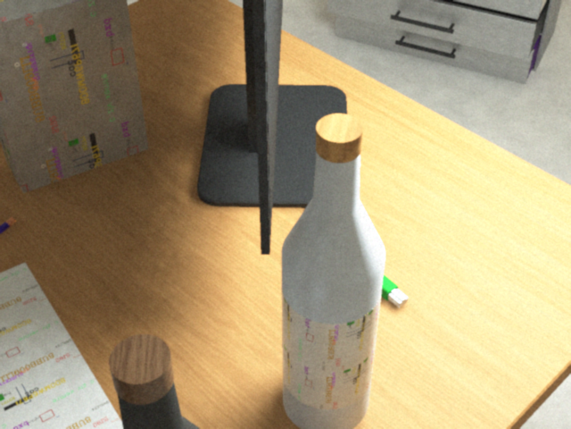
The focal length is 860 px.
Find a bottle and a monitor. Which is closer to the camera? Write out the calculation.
Bottle: at (331, 290), depth ≈ 60.0 cm
Monitor: at (237, 147), depth ≈ 99.4 cm
Comparison: 60.0 < 99.4
Closer: bottle
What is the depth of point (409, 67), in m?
2.19
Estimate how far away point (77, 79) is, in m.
0.90
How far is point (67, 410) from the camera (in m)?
0.75
